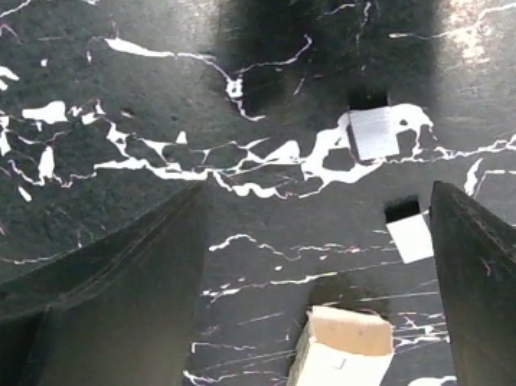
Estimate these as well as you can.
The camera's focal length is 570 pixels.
Prompt: what depth is the small cardboard box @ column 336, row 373 at
A. 101.7 cm
B. 35.1 cm
C. 59.8 cm
D. 20.6 cm
Response: D

Prompt: Relative to where the hand is now, is the staples left or right?
A. left
B. right
Response: B

Prompt: What advance is still needed to bring the fingertips level with the staples?
Response: 2.5 cm

